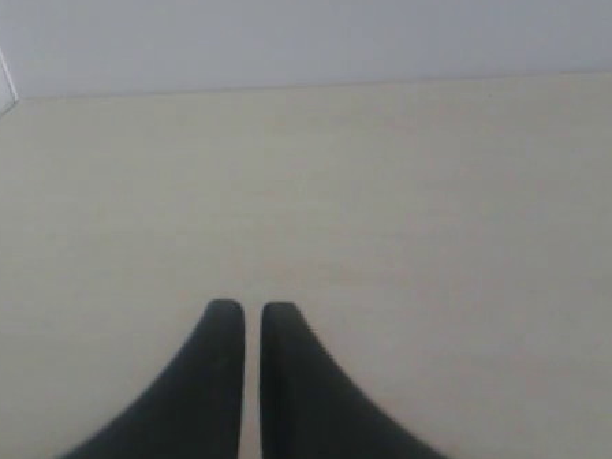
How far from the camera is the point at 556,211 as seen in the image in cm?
47.5

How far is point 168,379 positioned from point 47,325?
1.223ft

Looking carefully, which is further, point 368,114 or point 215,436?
point 368,114

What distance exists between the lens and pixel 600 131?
22.14 inches

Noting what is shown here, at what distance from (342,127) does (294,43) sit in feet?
0.42

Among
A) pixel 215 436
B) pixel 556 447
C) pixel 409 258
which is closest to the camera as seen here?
pixel 215 436

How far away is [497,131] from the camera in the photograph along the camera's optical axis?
1.906 ft

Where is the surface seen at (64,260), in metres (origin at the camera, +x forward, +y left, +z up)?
(0.484, 0.176, -0.023)

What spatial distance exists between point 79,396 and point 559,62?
0.54 m

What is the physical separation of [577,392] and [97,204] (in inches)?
14.90

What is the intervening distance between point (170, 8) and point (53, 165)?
203 millimetres

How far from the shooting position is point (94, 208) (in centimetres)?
54.2

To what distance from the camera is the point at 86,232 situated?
0.51 meters

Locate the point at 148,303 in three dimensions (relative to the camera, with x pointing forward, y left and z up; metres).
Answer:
(0.432, 0.102, -0.048)

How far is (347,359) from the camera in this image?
37.8 cm

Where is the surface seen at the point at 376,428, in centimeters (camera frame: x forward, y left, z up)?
(7.8, -0.8, -2.2)

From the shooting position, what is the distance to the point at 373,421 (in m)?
0.08

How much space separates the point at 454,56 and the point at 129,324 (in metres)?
0.43

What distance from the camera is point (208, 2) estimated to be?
26.27 inches

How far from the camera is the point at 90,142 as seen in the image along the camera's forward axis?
0.65m

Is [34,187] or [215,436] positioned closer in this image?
[215,436]

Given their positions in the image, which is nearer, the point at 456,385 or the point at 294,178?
the point at 456,385

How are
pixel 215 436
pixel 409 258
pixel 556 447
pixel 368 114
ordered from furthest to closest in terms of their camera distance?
1. pixel 368 114
2. pixel 409 258
3. pixel 556 447
4. pixel 215 436
